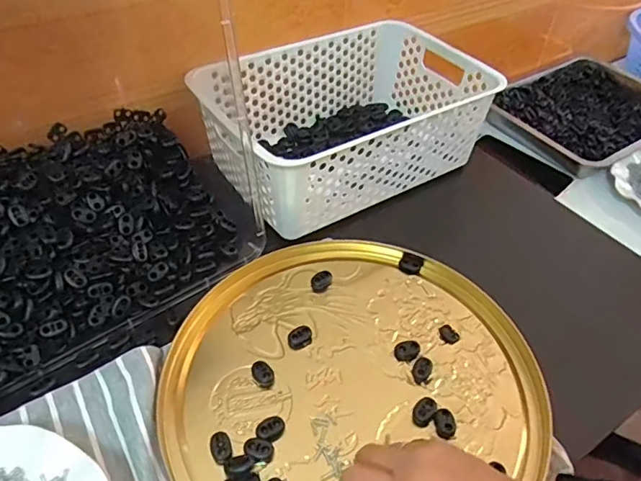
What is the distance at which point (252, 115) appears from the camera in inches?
25.50

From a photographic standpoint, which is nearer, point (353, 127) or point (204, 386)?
point (204, 386)

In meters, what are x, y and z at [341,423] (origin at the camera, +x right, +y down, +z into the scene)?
(0.016, 0.141, 0.406)

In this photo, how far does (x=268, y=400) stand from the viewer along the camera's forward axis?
1.366 ft

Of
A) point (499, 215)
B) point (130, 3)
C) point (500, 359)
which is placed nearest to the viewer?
point (500, 359)

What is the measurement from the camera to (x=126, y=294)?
462mm

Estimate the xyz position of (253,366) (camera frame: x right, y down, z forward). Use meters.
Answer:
(-0.054, 0.103, 0.432)

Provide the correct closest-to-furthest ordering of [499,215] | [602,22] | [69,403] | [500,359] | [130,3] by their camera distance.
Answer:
[69,403]
[500,359]
[130,3]
[499,215]
[602,22]

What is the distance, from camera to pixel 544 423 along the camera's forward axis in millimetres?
405

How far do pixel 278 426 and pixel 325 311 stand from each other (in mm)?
115

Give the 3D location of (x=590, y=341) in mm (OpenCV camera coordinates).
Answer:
(310, 116, 607)

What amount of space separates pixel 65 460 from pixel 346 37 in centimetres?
55.1

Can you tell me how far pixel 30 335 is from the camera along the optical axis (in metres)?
0.426

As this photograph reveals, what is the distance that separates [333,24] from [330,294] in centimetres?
35.9

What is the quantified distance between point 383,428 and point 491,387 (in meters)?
0.098

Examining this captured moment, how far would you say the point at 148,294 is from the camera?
1.543 feet

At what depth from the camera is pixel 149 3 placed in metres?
0.503

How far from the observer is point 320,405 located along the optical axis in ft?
1.366

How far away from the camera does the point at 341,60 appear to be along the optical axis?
2.244 feet

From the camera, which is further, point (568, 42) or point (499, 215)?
point (568, 42)

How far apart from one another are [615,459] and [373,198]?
0.990 meters

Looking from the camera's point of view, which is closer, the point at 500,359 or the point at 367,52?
the point at 500,359

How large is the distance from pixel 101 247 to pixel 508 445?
1.222 ft
